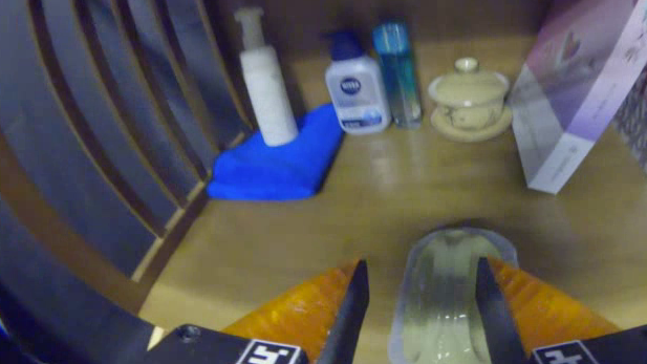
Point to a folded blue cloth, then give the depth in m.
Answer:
[274,162], 0.350 m

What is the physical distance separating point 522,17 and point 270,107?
30.1cm

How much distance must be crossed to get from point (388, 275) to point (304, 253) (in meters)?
0.07

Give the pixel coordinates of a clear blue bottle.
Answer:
(396, 68)

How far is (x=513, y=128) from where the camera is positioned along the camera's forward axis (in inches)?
12.04

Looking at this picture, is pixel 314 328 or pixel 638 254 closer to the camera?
pixel 314 328

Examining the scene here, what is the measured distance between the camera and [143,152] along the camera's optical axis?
291 mm

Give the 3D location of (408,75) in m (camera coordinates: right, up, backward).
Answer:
(0.085, 0.127, -0.326)

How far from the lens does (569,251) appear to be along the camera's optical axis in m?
0.18

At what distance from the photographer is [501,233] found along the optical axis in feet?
0.72

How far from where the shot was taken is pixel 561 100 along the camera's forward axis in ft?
0.65

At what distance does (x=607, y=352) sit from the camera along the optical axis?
0.166ft

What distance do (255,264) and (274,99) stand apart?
0.21m

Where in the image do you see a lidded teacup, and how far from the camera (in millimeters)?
[470, 99], 277 millimeters

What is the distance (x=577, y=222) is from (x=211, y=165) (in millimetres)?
372

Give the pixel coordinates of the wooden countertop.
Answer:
[641, 252]

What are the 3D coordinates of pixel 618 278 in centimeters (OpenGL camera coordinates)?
(17.9, -8.5, -14.9)

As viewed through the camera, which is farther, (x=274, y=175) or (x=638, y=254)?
(x=274, y=175)

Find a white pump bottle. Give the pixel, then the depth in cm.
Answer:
[265, 78], 36.3 cm

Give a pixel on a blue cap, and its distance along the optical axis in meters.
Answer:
[347, 45], 0.314 meters

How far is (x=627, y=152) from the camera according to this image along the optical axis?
217 mm

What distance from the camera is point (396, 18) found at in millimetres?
305

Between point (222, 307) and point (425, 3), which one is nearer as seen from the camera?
point (222, 307)
